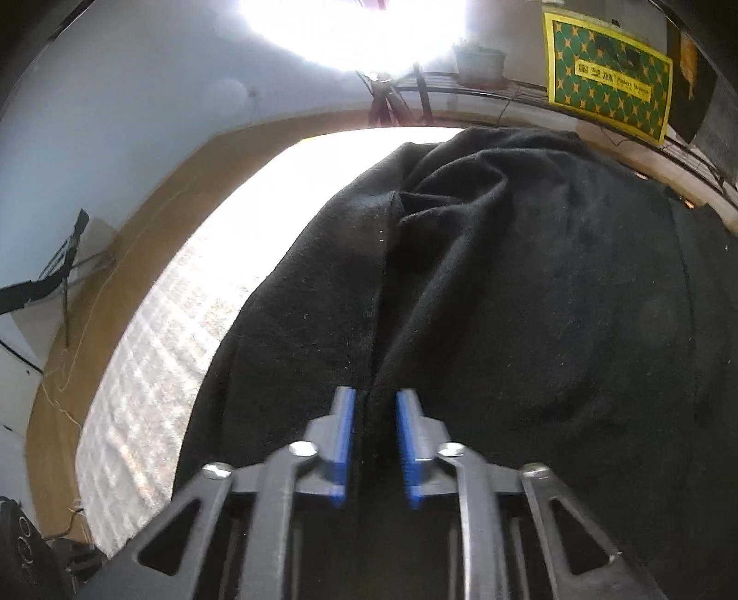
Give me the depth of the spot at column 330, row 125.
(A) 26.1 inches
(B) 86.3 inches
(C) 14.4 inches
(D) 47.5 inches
D
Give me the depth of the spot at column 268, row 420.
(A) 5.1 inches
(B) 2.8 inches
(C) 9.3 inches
A
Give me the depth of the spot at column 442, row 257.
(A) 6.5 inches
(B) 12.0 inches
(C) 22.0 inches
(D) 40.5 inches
A
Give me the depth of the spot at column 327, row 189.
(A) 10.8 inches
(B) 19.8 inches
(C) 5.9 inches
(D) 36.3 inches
A
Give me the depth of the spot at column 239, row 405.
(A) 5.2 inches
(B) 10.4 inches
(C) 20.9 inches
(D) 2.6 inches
A
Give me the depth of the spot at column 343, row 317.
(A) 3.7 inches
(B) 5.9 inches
B
